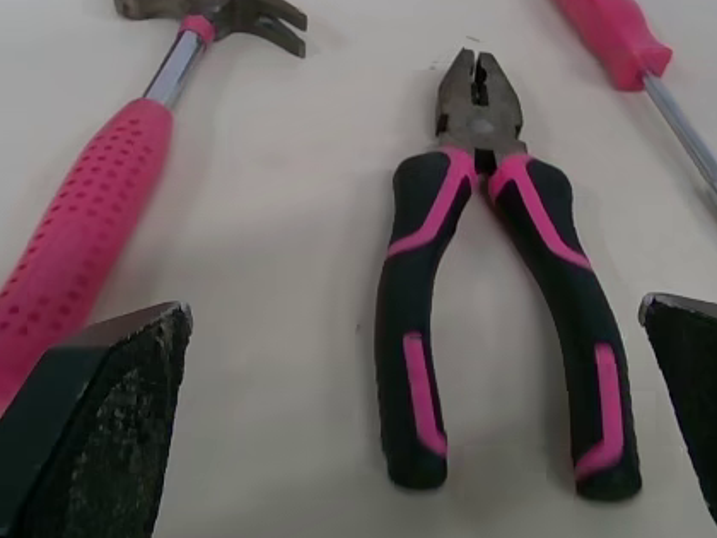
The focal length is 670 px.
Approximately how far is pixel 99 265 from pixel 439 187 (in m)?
0.087

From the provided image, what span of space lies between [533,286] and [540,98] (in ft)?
0.292

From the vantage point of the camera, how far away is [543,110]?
238mm

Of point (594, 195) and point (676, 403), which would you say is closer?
point (676, 403)

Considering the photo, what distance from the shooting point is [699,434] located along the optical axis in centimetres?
8.9

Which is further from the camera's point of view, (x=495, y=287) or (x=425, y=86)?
(x=425, y=86)

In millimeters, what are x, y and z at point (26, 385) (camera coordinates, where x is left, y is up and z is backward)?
(34, -12, -70)

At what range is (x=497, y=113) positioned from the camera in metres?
0.208

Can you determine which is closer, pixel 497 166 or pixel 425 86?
pixel 497 166

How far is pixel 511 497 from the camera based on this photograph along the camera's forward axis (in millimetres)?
147

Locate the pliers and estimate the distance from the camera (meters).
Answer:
[475, 152], 0.197 meters

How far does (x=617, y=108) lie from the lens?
242 millimetres

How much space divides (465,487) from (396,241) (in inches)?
2.35

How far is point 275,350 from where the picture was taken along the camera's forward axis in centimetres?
16.6

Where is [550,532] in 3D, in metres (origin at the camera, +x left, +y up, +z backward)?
(-0.040, -0.055, -0.142)

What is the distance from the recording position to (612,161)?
8.76 inches

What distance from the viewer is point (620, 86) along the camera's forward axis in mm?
242

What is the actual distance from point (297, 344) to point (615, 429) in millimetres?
75
